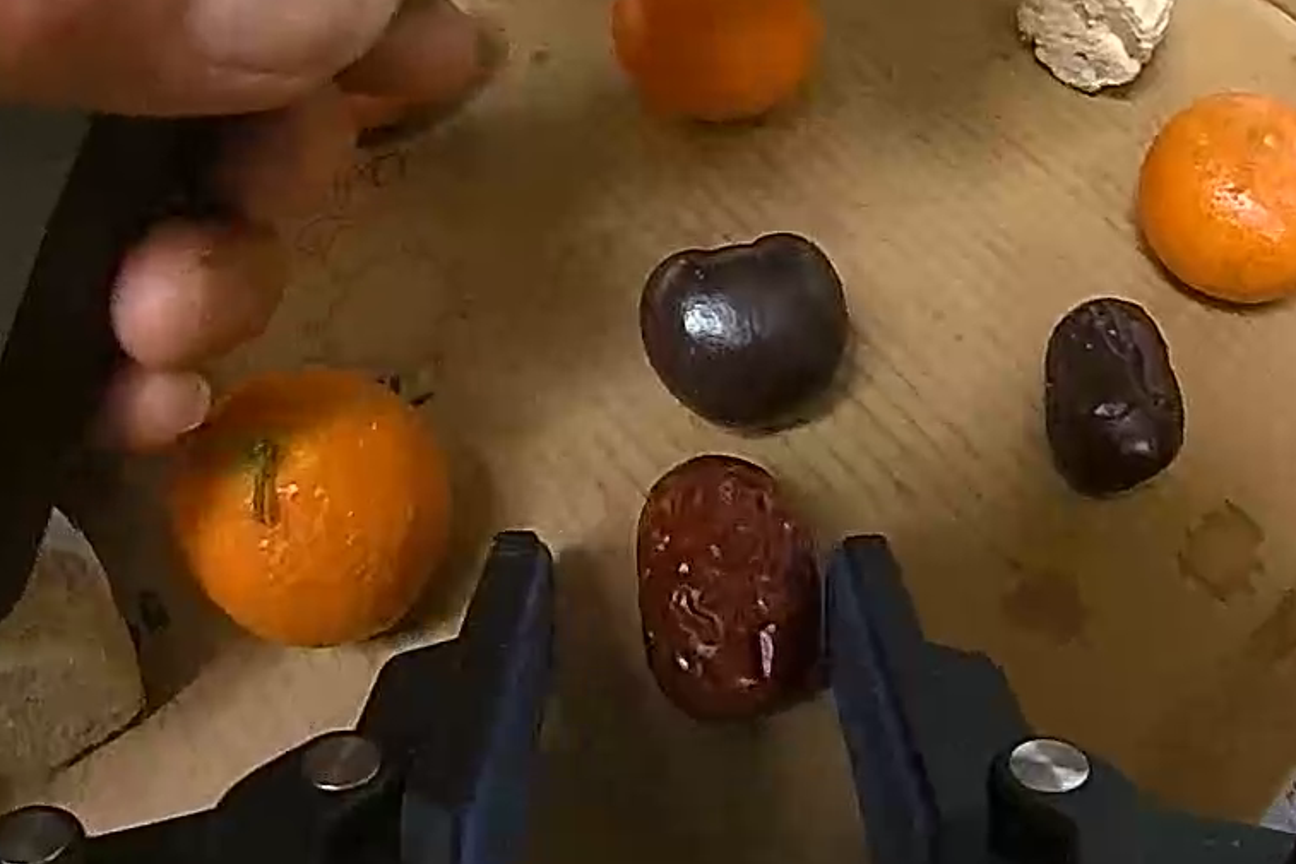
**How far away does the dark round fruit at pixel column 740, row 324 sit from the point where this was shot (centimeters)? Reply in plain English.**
13.2 cm, roughly.

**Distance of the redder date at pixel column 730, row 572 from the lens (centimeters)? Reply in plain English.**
Looks like 11.5 cm.

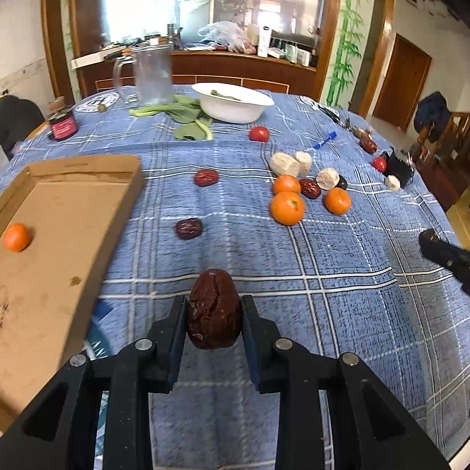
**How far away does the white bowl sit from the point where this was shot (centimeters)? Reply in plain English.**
32.8 cm, roughly.

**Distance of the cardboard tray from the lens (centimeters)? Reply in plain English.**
Looks like 16.0 cm.

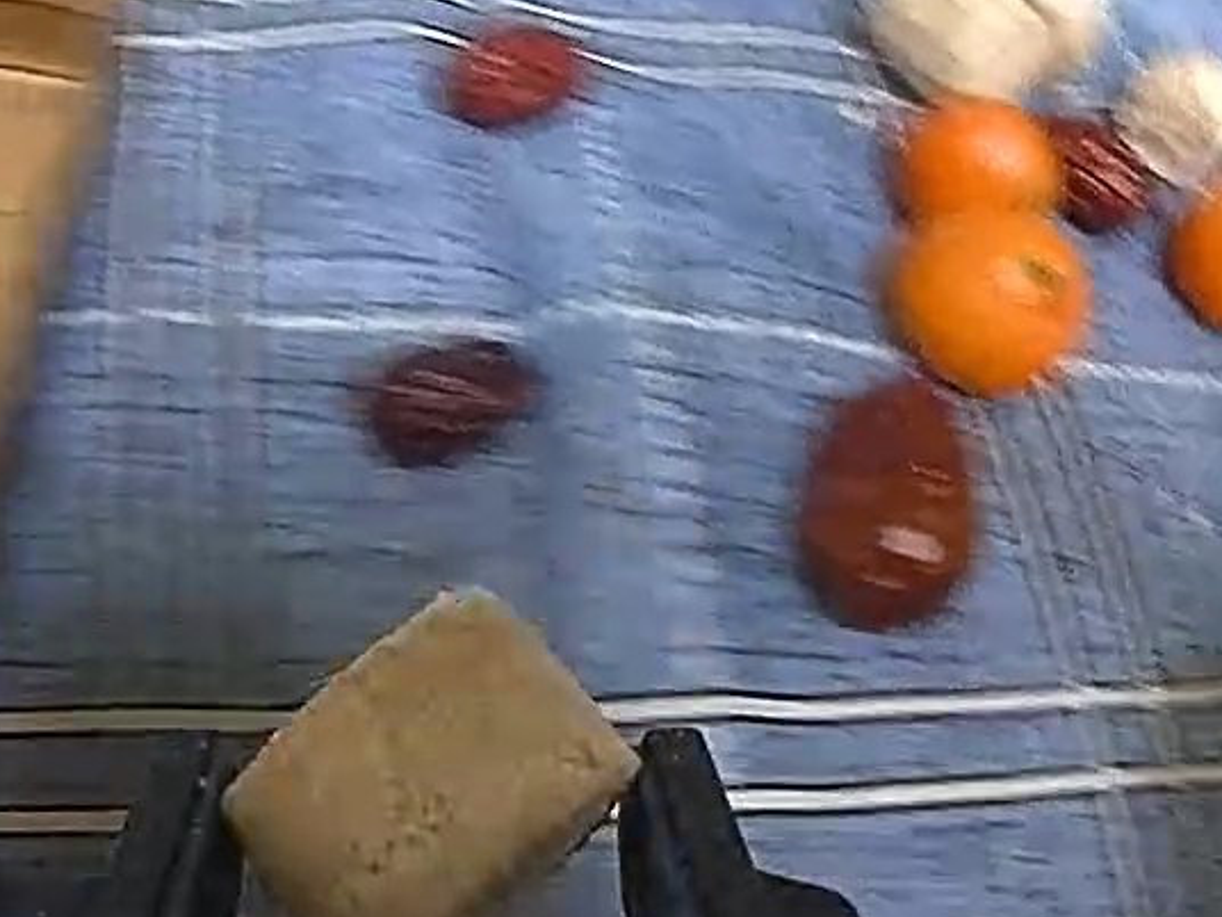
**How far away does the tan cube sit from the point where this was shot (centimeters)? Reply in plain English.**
10.5 cm, roughly.

